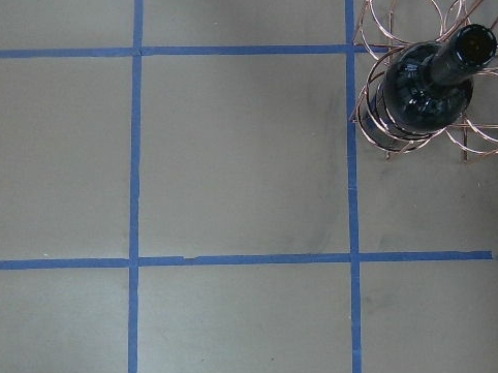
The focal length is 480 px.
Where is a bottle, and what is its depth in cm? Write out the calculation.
Position in the image: (422, 96)
Edges: (392, 64), (466, 105)
Span in the image = sqrt((466 - 392)^2 + (105 - 64)^2) = 85 px
Physical span: about 6.7 cm
Distance = focal length * physical span / span in the image = 480 * 6.7 / 85 = 37.8 cm
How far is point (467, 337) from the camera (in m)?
0.529
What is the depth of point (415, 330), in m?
0.528
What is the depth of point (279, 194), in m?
0.535
